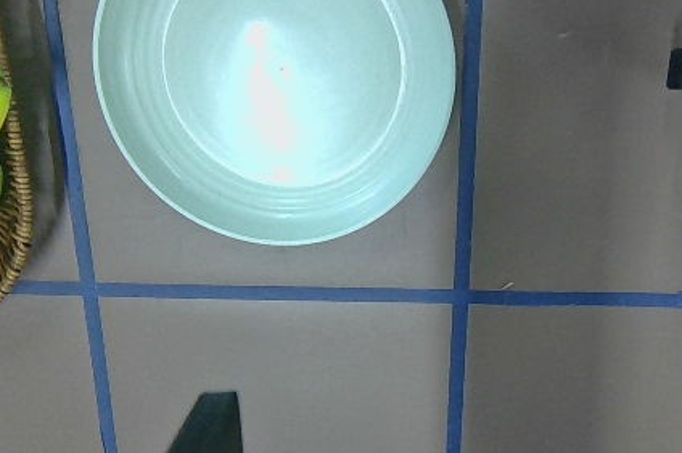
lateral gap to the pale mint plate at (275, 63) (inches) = left: 3.7
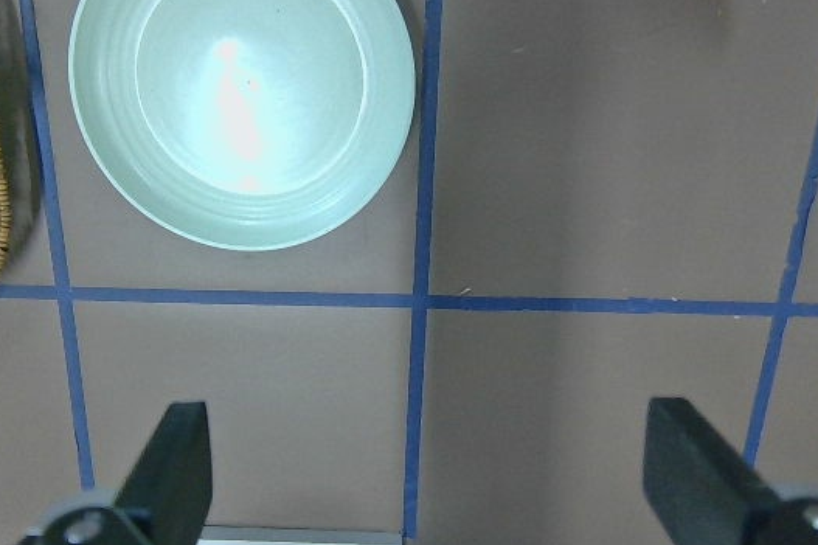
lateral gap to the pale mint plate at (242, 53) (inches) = left: 3.7
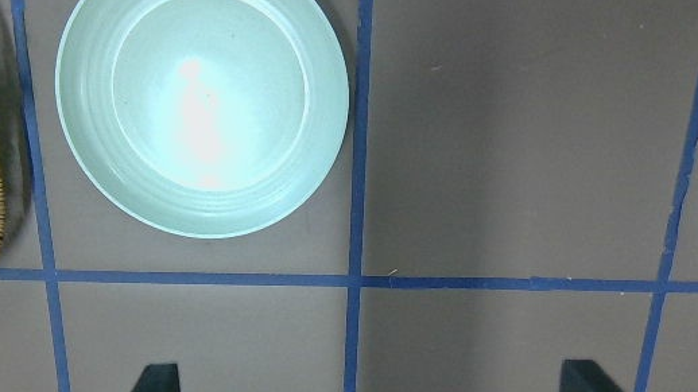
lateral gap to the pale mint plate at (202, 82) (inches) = left: 4.0
